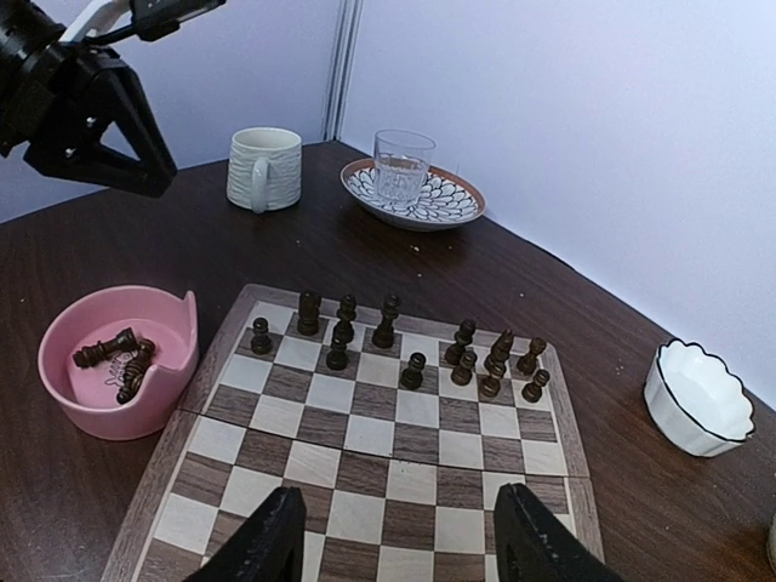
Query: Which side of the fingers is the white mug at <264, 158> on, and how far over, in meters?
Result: Left 0.156 m
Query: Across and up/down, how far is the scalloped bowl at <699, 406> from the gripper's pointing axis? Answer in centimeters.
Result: Right 33.1 cm; down 17.3 cm
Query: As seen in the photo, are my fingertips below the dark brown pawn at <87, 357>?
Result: Yes
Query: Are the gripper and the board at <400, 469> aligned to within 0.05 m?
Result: No
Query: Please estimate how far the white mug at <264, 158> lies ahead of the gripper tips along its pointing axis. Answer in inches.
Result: 16.4 in
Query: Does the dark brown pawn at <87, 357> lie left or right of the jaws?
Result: Left
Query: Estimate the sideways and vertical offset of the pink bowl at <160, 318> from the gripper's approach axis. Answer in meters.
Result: Left 0.196 m; down 0.058 m
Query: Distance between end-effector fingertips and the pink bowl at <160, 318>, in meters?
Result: 0.290 m
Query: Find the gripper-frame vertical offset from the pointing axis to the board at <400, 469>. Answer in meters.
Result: Down 0.111 m
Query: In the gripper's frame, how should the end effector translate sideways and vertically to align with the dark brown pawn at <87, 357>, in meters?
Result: Left 0.233 m; down 0.061 m
